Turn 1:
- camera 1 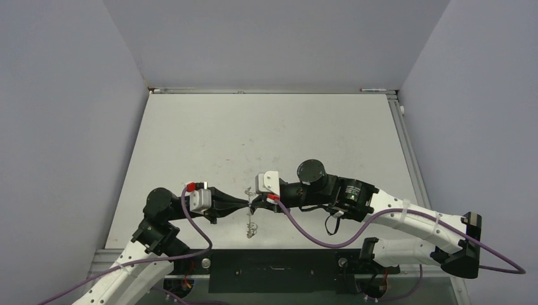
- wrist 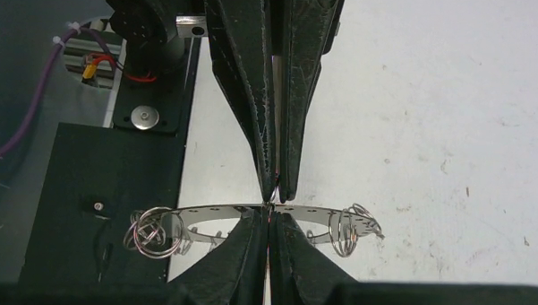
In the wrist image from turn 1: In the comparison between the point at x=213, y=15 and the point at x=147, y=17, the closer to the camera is the point at x=213, y=15.
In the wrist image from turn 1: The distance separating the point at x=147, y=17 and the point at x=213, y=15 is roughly 21cm.
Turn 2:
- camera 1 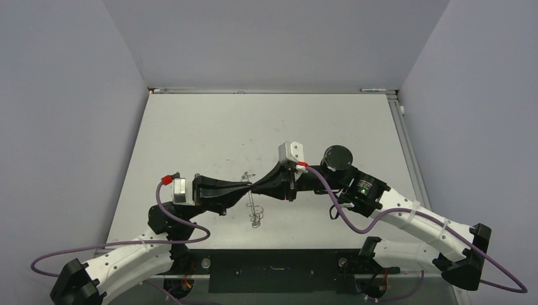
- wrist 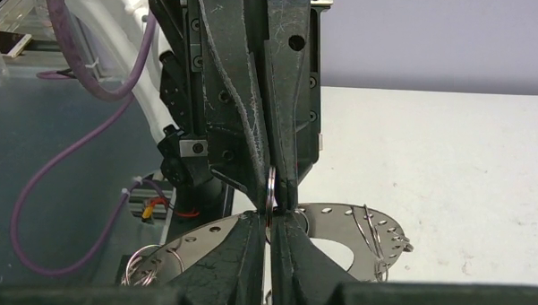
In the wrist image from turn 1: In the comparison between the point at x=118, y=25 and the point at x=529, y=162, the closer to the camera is the point at x=118, y=25.
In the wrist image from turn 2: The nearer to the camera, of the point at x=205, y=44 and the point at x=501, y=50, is the point at x=205, y=44.
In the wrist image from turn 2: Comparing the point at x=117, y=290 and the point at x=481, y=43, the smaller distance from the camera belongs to the point at x=117, y=290.
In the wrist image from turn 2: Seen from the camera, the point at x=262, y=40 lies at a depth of 18cm.
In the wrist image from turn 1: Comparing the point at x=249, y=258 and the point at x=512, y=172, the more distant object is the point at x=512, y=172.
